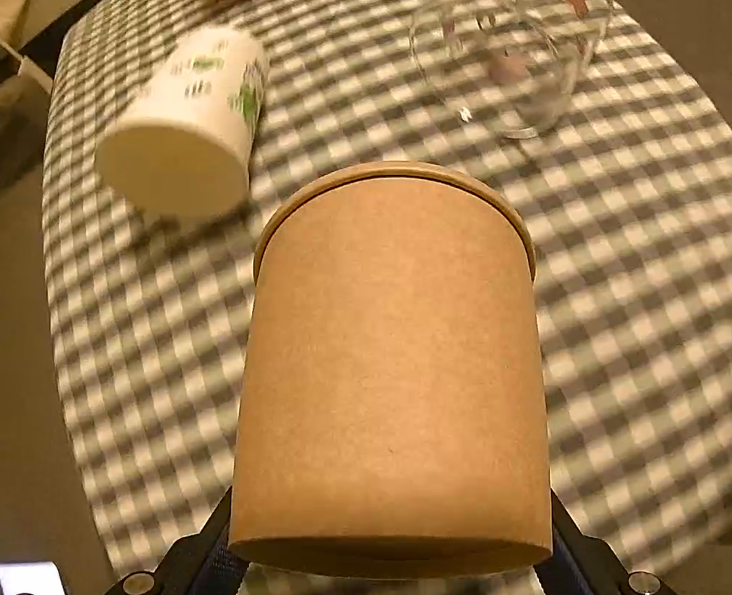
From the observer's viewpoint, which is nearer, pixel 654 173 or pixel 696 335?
pixel 696 335

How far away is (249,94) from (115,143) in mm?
62

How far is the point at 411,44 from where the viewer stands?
8.68 inches

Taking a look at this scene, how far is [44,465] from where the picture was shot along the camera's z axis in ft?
1.369

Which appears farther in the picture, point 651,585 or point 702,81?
point 702,81

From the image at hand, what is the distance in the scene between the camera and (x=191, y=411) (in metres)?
0.180

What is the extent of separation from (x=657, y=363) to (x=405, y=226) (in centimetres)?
12.8

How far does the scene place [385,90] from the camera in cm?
21.2

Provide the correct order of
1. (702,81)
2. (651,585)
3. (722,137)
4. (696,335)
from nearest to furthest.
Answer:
(651,585)
(696,335)
(722,137)
(702,81)

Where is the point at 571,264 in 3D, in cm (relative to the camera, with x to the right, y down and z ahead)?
(8.3, -1.6, 17.0)

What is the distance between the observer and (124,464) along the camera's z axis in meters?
0.178

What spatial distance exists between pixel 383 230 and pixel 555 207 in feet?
0.380

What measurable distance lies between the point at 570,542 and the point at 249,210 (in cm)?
18.5

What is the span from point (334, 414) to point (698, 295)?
172mm

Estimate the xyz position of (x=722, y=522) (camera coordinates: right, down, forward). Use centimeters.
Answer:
(15.1, 8.7, 12.6)

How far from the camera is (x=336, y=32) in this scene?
9.19 inches

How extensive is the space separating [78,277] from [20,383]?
1.310 ft

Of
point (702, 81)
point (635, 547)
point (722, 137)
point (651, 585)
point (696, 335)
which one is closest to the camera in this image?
point (651, 585)

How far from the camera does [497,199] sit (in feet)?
0.363

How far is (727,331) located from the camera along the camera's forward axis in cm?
14.9

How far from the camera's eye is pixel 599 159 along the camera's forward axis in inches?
7.17

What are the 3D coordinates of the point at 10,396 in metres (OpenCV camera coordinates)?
(-0.483, 0.105, 0.454)

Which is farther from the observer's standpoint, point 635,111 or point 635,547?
point 635,111
